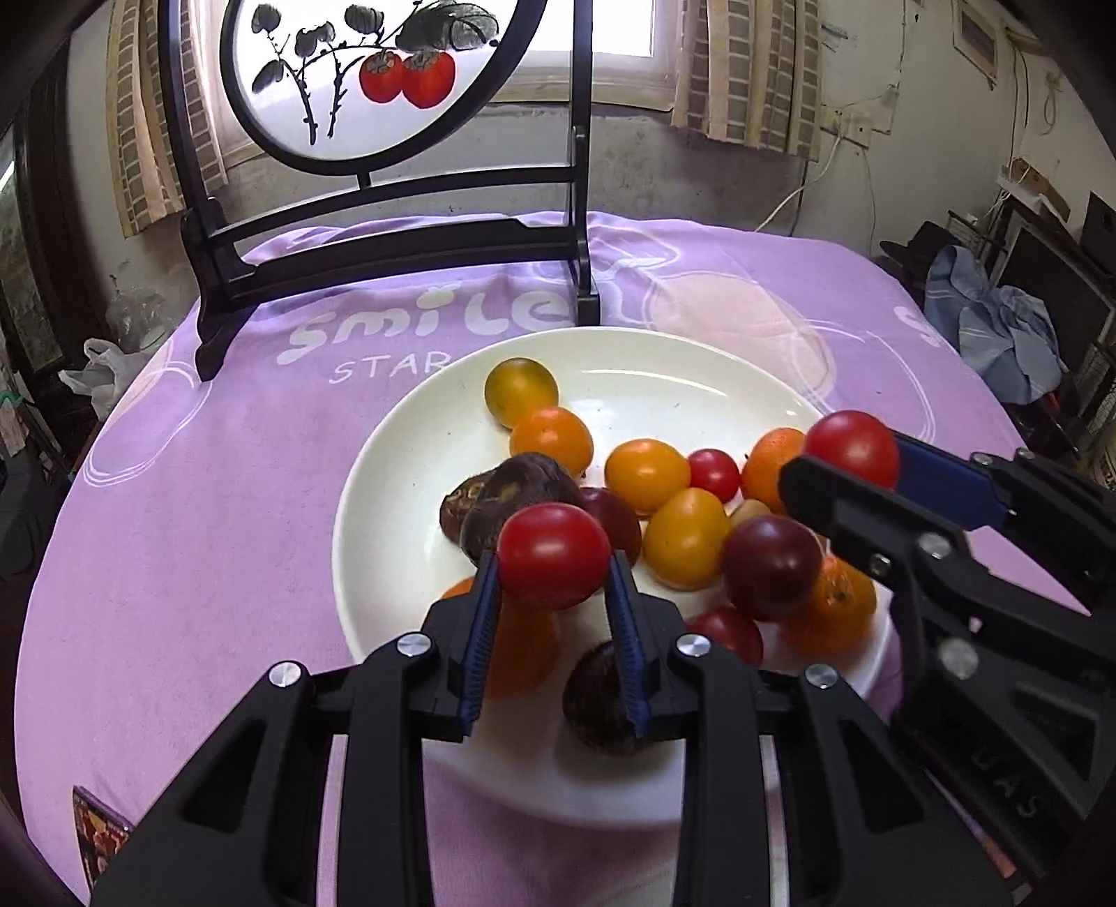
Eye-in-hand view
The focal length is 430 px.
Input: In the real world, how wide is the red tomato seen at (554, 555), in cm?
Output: 3.0 cm wide.
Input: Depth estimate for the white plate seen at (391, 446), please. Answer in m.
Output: It's 0.200 m away.
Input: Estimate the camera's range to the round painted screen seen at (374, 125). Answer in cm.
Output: 22.5 cm.
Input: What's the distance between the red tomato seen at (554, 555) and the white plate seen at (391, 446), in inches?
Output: I'd say 5.0 in.
